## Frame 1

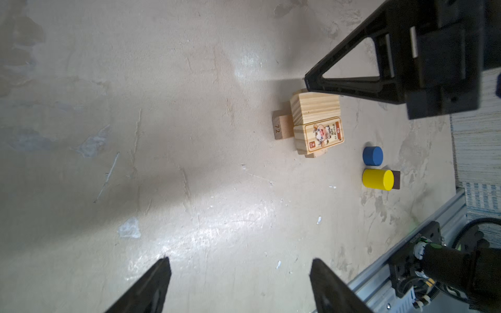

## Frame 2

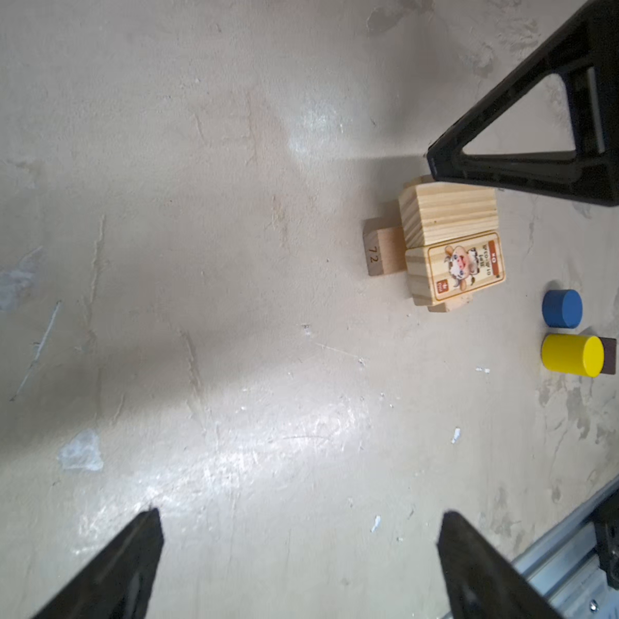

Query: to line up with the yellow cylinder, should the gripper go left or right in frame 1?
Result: right
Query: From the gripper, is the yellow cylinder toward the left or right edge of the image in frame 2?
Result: right
